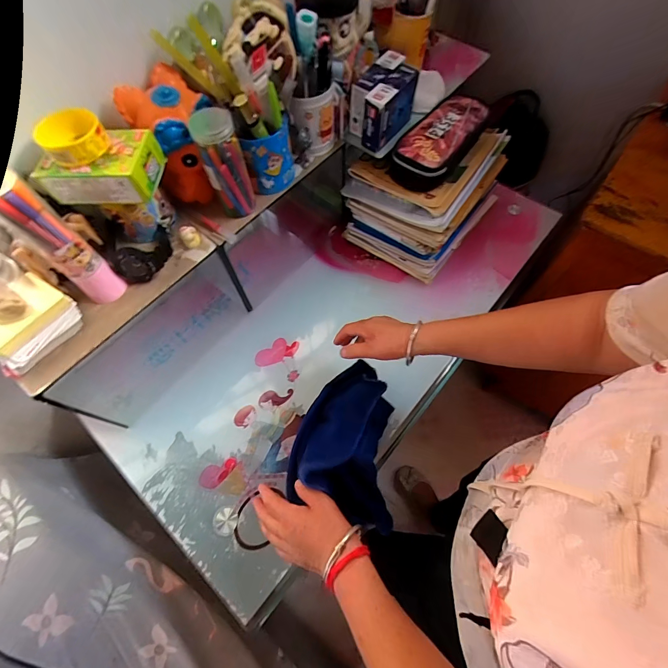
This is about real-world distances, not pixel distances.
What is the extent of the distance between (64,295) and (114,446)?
276 mm

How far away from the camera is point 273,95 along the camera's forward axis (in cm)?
44.5

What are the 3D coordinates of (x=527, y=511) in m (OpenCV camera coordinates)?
(0.138, 0.127, 0.238)

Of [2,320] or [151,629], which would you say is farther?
[151,629]

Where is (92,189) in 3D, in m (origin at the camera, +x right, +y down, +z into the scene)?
(-0.282, -0.169, 0.390)

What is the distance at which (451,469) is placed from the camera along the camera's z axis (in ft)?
4.032

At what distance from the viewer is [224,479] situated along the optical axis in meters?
0.552

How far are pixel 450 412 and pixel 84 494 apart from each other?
112.1cm

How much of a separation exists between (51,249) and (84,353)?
13.3 cm

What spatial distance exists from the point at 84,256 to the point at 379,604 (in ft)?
1.615

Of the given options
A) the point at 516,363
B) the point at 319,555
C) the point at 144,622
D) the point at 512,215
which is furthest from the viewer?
the point at 512,215

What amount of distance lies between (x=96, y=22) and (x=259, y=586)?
1.054 meters

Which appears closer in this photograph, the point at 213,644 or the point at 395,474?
the point at 213,644

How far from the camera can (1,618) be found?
0.483 m

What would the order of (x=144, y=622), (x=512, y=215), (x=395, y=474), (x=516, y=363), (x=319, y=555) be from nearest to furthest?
(x=319, y=555) < (x=516, y=363) < (x=144, y=622) < (x=512, y=215) < (x=395, y=474)

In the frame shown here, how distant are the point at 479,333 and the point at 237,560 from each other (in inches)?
18.98

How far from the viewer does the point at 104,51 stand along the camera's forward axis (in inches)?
27.59

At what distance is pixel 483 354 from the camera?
419 millimetres

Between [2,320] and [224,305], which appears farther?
[224,305]

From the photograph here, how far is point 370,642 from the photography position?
294 millimetres

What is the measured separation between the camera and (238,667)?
0.585 m

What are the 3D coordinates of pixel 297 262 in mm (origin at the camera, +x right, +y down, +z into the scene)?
(-80, -155, 729)

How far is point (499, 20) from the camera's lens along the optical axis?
0.575 metres
